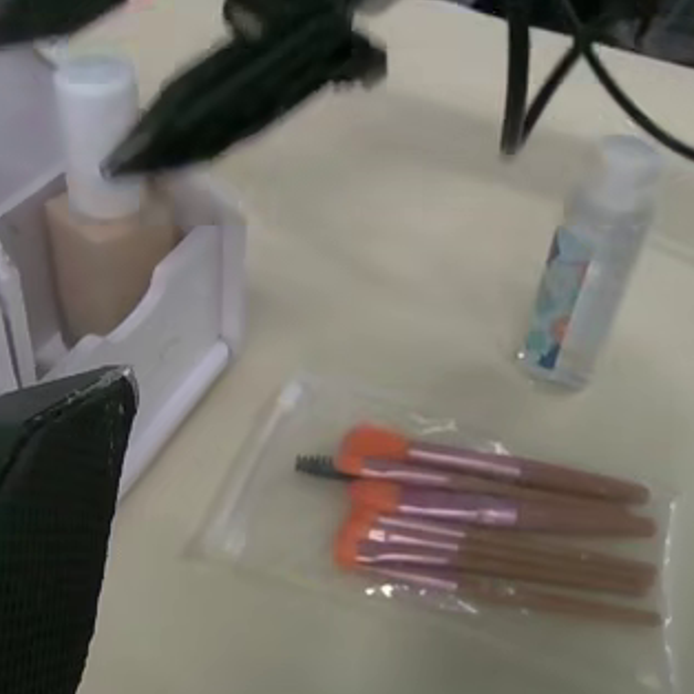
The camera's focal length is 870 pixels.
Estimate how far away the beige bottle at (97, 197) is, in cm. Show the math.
Actual span: about 3.2 cm
Edges: (46, 205), (147, 190)
Span in pixels = sqrt((147 - 46)^2 + (205 - 190)^2) = 102 px
Depth = focal length * actual span / span in pixels = 870 * 3.2 / 102 = 27.3 cm
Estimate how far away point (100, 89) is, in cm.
24.2
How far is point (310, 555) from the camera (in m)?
0.287
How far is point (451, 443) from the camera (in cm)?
33.3
